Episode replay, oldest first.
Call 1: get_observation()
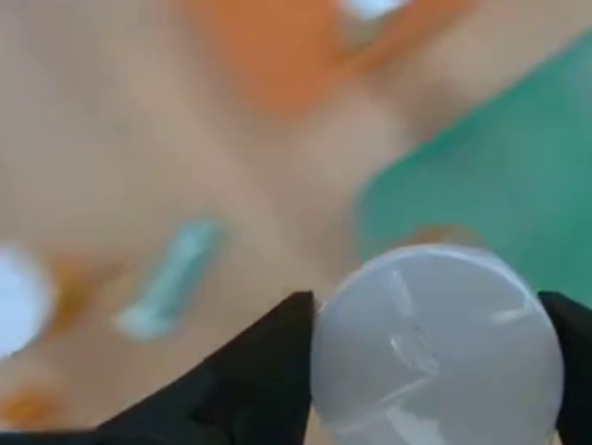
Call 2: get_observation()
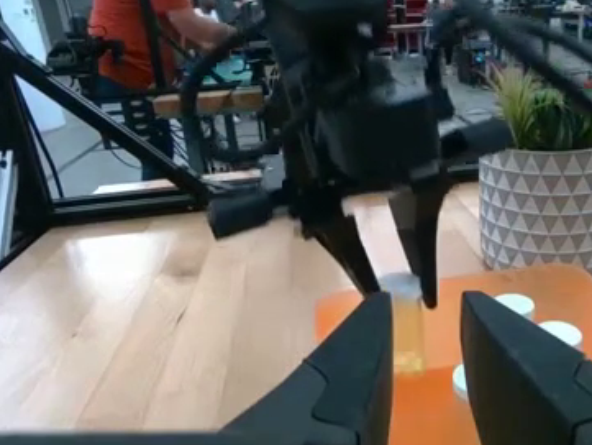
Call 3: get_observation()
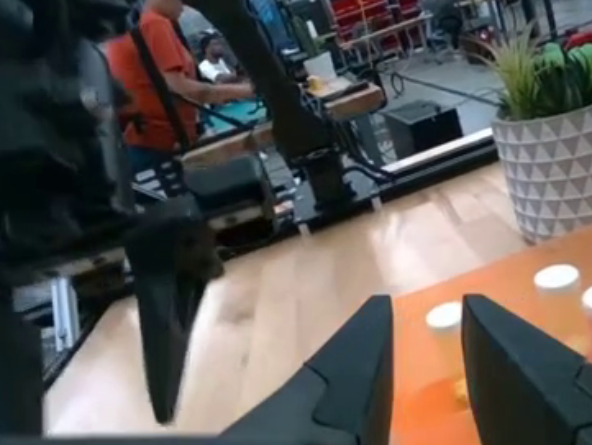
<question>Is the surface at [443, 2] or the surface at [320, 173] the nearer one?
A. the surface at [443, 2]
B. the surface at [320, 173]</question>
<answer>B</answer>
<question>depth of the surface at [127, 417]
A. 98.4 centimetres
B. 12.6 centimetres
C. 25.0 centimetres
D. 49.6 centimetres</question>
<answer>D</answer>
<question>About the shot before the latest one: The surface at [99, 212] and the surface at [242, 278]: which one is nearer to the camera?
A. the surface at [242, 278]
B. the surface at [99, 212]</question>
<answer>A</answer>
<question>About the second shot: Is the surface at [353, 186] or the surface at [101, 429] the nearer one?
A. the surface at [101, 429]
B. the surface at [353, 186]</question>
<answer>B</answer>
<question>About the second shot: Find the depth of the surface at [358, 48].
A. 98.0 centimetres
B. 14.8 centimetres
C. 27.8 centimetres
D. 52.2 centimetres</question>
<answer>C</answer>
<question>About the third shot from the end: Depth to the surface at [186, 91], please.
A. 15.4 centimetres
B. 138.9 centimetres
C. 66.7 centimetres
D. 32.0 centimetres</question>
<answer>D</answer>
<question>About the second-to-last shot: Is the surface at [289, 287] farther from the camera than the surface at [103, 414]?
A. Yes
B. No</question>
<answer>A</answer>
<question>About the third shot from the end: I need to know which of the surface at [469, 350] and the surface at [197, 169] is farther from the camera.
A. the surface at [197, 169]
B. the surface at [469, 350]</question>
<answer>A</answer>
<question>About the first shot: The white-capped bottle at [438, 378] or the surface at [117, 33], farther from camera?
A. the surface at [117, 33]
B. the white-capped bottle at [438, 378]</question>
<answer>A</answer>
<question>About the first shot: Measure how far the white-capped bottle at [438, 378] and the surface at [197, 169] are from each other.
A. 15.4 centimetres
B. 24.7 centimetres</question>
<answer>B</answer>
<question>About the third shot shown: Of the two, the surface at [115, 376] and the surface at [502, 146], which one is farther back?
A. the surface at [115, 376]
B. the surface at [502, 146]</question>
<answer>A</answer>
